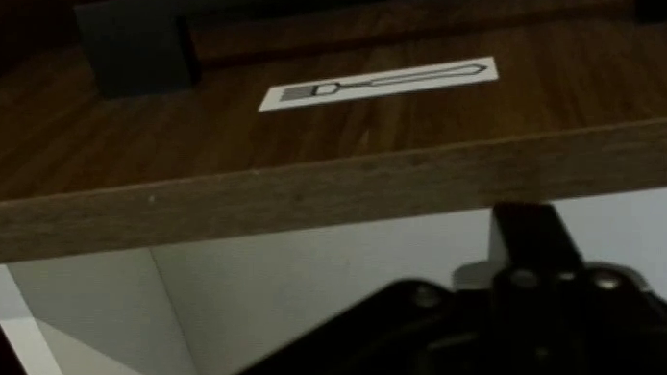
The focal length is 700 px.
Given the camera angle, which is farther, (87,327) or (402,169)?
(87,327)

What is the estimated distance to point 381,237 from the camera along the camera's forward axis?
31.2cm

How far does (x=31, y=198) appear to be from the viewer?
0.187m

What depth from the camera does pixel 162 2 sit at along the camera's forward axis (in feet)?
0.749

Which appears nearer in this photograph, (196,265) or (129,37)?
(129,37)

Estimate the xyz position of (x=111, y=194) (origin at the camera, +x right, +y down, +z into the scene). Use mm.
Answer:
(-56, 2, 184)

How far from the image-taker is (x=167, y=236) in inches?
7.46

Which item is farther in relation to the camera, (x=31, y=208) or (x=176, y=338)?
(x=176, y=338)

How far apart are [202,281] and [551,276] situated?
8.91 inches

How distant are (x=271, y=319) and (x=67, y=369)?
0.352 ft

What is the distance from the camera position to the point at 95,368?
0.272 metres

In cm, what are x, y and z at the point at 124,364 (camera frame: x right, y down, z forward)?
(-8.3, 7.1, 29.2)

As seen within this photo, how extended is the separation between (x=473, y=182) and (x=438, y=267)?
0.498 feet

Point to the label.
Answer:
(379, 83)

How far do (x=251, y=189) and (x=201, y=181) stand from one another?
0.013m

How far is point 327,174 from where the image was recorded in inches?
6.89

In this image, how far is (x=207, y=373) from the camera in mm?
362

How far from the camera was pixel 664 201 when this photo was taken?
0.288m
